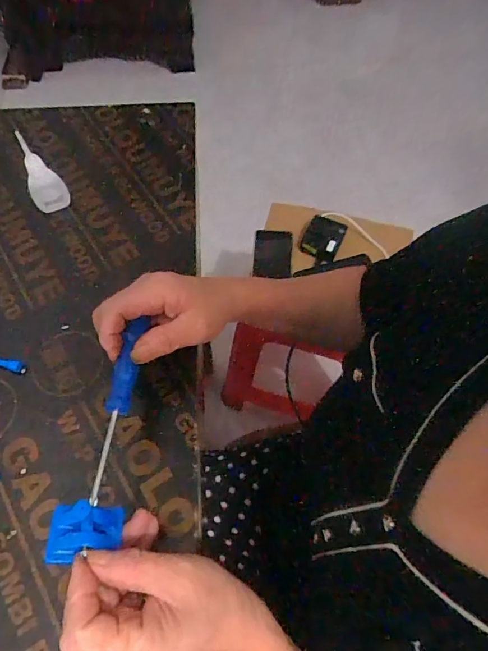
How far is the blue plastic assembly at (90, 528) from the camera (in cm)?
28.1
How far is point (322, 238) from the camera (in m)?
0.85
